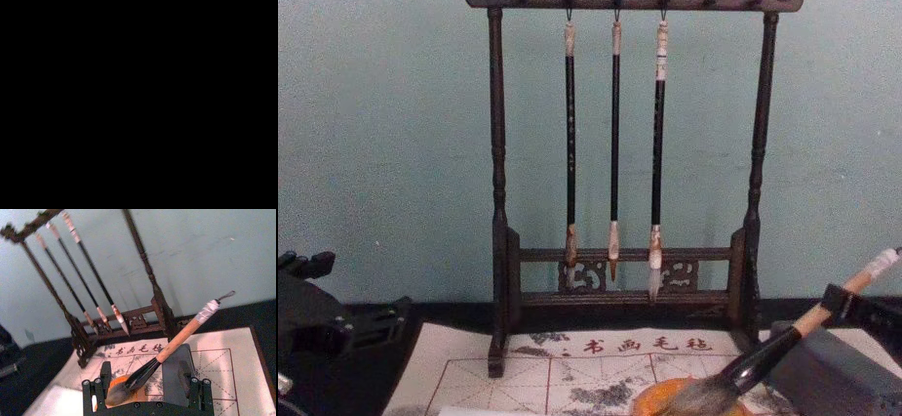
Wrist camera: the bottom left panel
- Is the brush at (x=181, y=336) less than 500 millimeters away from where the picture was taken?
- Yes.
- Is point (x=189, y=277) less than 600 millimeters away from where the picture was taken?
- Yes.
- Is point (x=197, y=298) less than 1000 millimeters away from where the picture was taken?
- Yes.
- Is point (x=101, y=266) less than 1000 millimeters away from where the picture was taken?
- Yes.
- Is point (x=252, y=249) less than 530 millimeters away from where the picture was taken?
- Yes.
